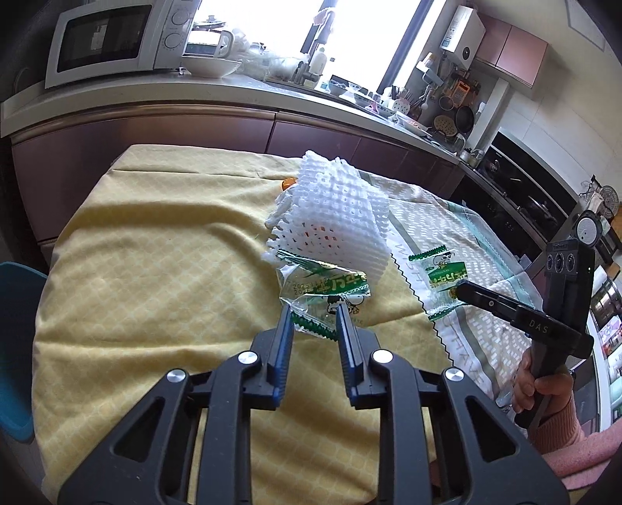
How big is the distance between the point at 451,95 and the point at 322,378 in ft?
7.488

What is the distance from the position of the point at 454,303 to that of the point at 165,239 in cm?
28.3

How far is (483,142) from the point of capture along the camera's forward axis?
1.523 m

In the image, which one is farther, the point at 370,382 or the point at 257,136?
the point at 257,136

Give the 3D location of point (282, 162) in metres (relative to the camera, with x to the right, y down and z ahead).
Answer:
(-0.049, -0.143, 0.365)

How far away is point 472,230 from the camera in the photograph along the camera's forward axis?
1.750 feet

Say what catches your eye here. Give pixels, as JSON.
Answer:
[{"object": "white foam net", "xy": [334, 210]}, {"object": "clear green-printed wrapper", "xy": [325, 293]}]

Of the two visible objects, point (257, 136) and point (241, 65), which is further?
point (241, 65)

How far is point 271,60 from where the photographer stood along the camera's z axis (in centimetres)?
78.4

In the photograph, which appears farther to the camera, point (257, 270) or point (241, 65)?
point (241, 65)

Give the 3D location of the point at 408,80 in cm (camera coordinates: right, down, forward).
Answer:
(67.6, -121.0, 128.3)

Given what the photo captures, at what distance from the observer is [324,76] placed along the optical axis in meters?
1.023

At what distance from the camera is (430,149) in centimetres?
106.1

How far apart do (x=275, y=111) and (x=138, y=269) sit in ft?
1.785

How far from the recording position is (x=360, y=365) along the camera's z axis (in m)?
0.078

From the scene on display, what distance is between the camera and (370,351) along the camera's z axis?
0.087 meters

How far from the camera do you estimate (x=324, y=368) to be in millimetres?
160

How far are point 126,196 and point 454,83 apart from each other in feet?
7.586
